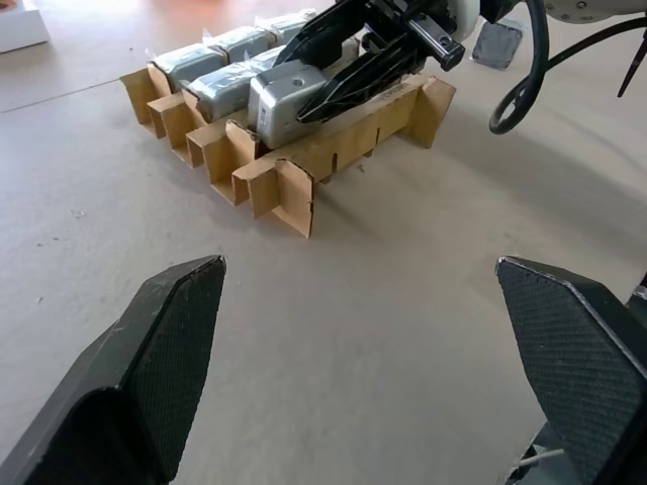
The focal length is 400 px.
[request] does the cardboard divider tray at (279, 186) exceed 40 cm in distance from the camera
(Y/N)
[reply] N
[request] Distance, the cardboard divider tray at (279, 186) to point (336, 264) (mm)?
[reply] Roughly 56 mm in a straight line.
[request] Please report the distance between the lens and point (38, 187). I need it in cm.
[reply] Looks like 23 cm.
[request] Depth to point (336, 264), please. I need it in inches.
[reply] Point (336, 264) sits about 9 in away.
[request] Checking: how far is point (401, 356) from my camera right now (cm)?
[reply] Approximately 19 cm.
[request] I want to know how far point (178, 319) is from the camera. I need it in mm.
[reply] It's about 74 mm away.
